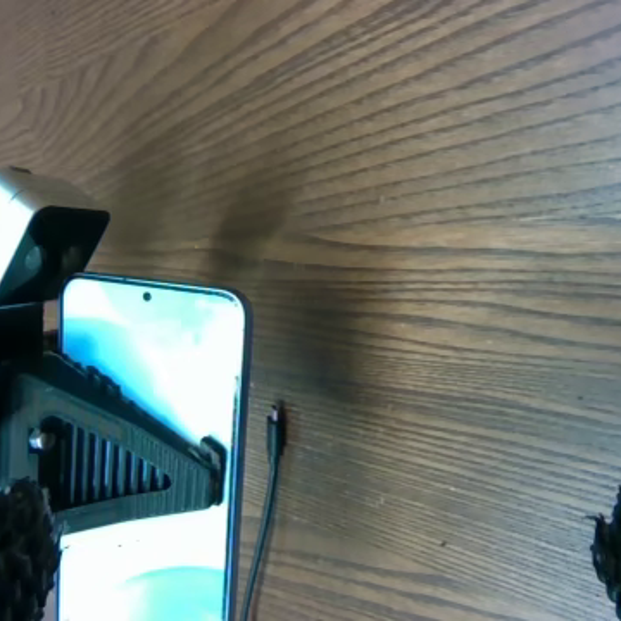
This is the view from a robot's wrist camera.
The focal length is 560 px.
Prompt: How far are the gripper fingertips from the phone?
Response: 11.9 cm

